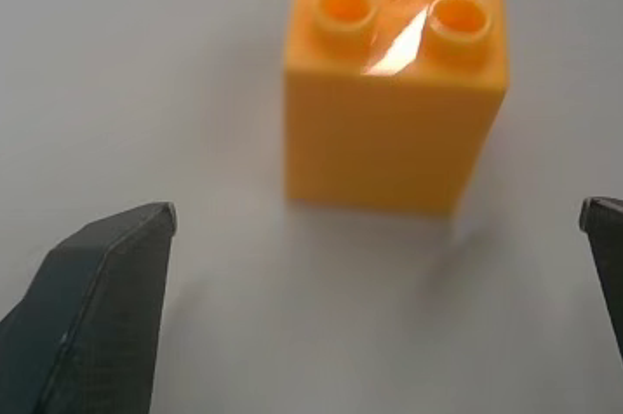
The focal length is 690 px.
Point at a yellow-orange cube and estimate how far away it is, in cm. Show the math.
Position in the image: (395, 47)
Endpoints: (286, 53), (506, 73)
Span in the image = sqrt((506 - 286)^2 + (73 - 53)^2) = 221 px
Actual span ≈ 3.1 cm
Distance = focal length * actual span / span in the image = 690 * 3.1 / 221 = 9.7 cm
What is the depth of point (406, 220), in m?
0.121
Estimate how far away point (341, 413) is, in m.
0.101
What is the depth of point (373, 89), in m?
0.100
